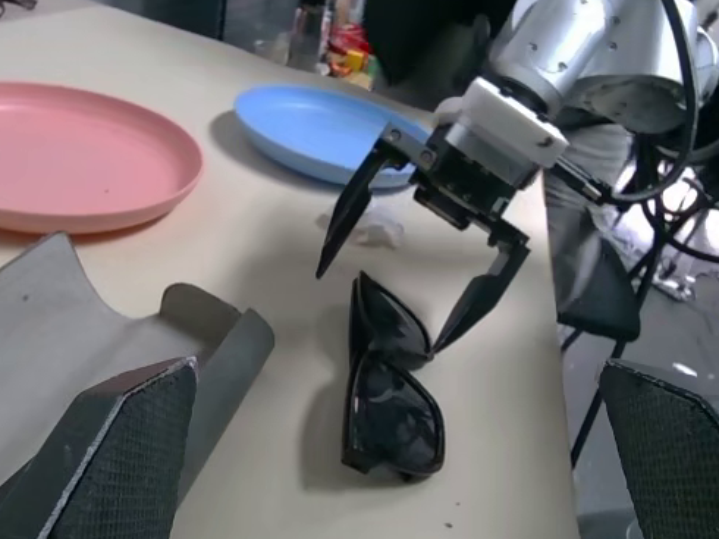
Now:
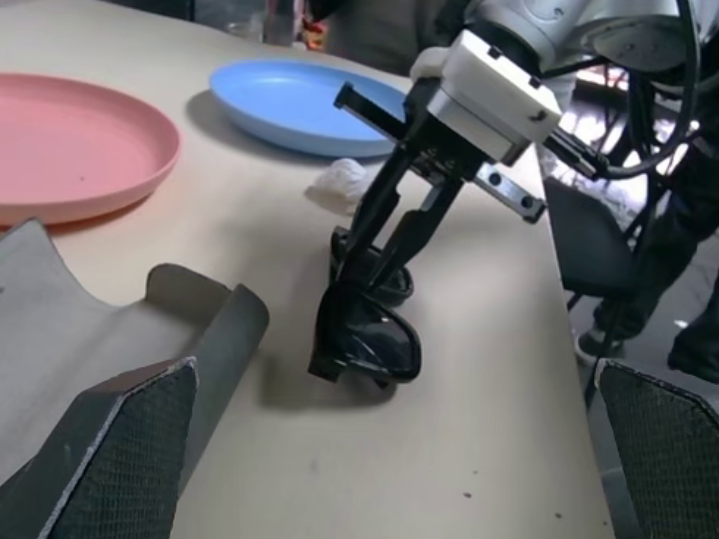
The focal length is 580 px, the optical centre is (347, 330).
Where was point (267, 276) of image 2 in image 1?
[276, 300]
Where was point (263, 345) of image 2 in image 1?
[268, 369]
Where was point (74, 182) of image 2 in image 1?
[99, 195]
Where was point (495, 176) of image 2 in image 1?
moved
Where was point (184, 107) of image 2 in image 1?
[207, 127]
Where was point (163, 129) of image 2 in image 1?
[187, 148]
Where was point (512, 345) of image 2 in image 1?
[504, 384]
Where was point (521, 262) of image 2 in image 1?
[520, 302]
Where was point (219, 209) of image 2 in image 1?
[235, 230]
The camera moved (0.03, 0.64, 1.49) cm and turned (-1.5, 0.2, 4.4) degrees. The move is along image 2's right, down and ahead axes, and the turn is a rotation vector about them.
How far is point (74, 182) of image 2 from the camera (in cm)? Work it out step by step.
In image 1: (99, 195)
Lens distortion: small
Without the rotation = (99, 195) rotated by (1.5, -0.2, -4.4) degrees = (85, 198)
Shift in y = 198 - 182 = 16 px
Pixels from centre = 198 - 330 = -132 px
Depth = (focal length * move down - pixels from centre * move ahead) / shift = (580 * 0.64 - (-132) * 1.49) / 16 = (371.2 - (-196.68)) / 16 = 567.88 / 16 = 35.5 cm
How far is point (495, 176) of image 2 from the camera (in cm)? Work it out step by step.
In image 1: it moved, so can't triangulate
Depth by eye: about 27.9 cm
